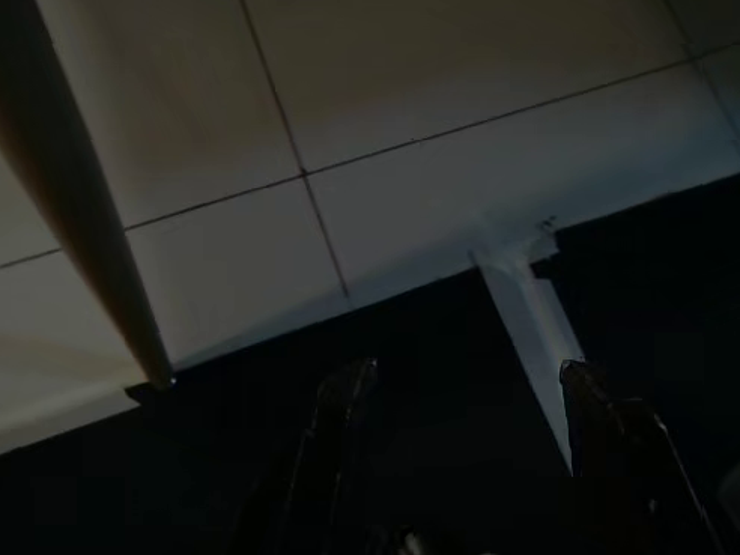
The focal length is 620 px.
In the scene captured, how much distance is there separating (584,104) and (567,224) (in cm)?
18.3

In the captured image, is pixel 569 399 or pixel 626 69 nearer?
pixel 569 399

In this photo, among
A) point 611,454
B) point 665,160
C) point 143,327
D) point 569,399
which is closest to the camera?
point 611,454

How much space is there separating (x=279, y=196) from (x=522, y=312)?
0.32 metres

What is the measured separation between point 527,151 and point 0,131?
2.016ft

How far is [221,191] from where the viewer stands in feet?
2.48

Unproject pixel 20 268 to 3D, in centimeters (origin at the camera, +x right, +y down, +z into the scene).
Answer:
(-38.4, -0.9, 70.2)

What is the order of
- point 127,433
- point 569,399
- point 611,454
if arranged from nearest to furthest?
point 611,454 < point 569,399 < point 127,433

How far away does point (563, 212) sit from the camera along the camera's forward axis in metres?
0.75

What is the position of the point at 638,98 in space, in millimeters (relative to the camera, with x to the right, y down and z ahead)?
(363, -243, 808)

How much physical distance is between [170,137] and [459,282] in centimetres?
39.8

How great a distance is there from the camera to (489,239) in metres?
0.73

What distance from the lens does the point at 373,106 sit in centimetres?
80.2

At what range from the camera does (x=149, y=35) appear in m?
0.83

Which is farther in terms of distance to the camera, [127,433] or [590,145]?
[590,145]

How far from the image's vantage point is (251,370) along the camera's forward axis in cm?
66.8

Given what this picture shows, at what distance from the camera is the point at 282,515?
73 mm

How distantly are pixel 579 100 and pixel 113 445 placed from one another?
0.70 m

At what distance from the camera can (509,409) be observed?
2.140 feet

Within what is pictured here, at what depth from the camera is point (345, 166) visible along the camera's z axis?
770mm

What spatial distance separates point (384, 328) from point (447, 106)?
0.32 meters

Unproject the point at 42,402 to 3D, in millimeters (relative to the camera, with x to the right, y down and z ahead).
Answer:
(-336, 129, 648)

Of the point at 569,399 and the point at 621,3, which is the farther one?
the point at 621,3
